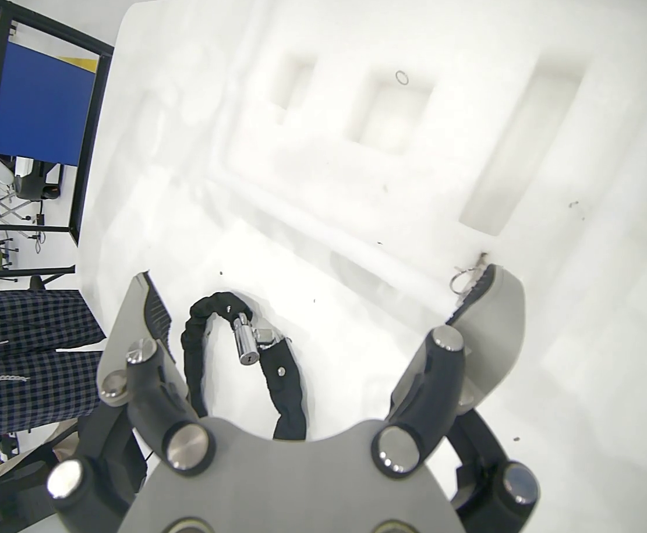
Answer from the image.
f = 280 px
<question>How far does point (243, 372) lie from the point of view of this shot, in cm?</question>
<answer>Roughly 31.6 cm from the viewpoint.</answer>
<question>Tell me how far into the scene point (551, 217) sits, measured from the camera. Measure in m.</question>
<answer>I'd estimate 0.142 m.</answer>
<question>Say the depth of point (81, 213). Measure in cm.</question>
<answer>Estimated at 102.5 cm.</answer>
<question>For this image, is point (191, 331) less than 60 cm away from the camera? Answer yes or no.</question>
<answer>yes</answer>
